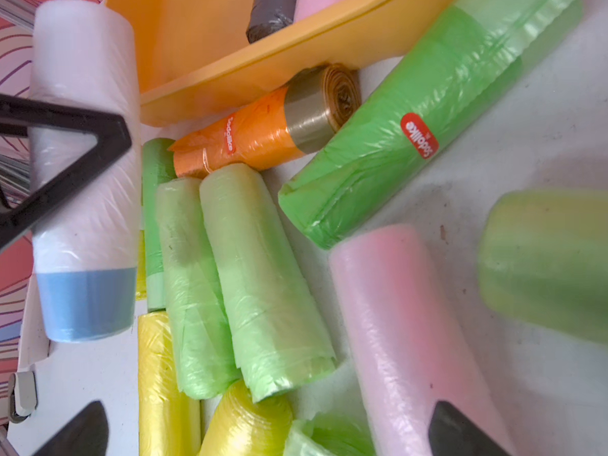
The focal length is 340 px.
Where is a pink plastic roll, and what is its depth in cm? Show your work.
Position in the image: (412, 356)
Edges: (362, 393), (476, 365)
Apparent span = √((476 - 362)² + (393 - 365)²) = 117 px
Physical span ≈ 4.8 cm
Depth = focal length · physical span / apparent span = 340 · 4.8 / 117 = 13.9 cm
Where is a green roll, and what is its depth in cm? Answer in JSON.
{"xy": [514, 13], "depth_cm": 13.6}
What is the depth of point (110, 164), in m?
0.165
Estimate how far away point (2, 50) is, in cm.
66.0
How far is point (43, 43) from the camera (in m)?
0.159
